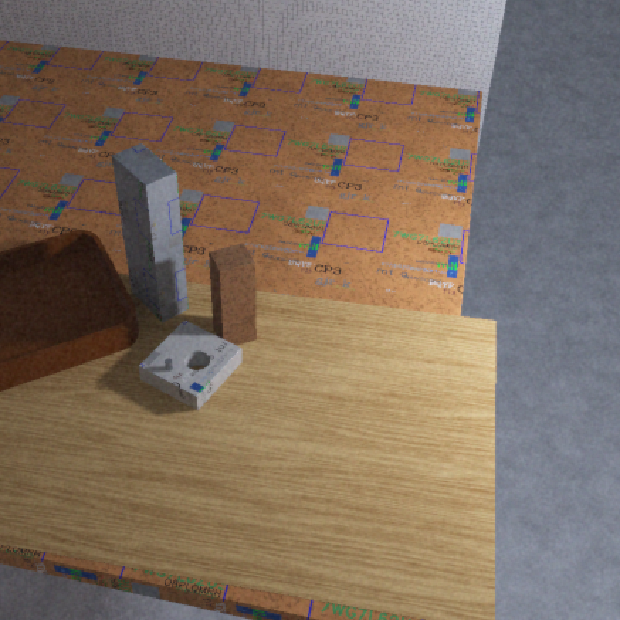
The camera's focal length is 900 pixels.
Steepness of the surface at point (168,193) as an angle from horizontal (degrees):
90
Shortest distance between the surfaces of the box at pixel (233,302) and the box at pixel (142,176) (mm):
50
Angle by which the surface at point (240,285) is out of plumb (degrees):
0
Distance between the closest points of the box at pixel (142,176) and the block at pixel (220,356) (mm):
35
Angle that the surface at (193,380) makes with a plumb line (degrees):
90
